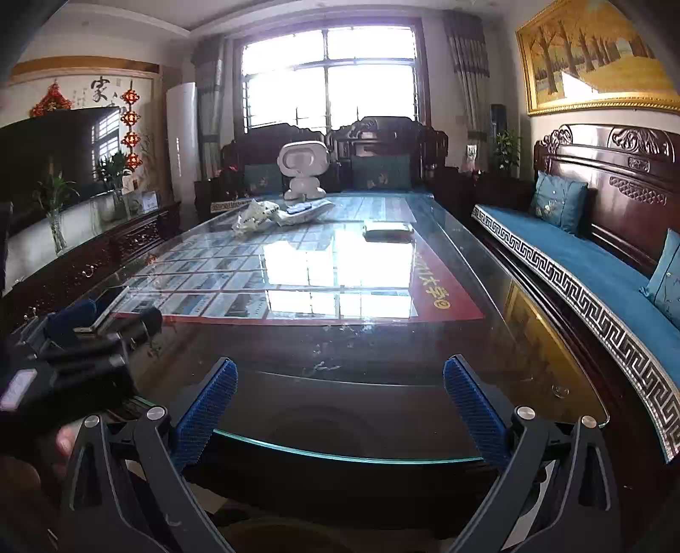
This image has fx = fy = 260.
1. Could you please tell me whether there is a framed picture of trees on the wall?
Yes, there is.
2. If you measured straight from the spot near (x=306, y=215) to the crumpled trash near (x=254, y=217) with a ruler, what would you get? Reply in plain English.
Somewhere around 15.9 cm.
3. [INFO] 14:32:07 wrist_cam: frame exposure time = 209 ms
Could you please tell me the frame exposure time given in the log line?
209 ms
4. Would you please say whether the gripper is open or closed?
It is open.
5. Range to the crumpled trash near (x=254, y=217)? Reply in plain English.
71.5 cm from the camera.
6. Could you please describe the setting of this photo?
It is a living room with dark carved wooden furniture around a large glass-topped table.
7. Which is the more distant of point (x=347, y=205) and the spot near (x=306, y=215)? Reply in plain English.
Point (x=347, y=205) is more distant.
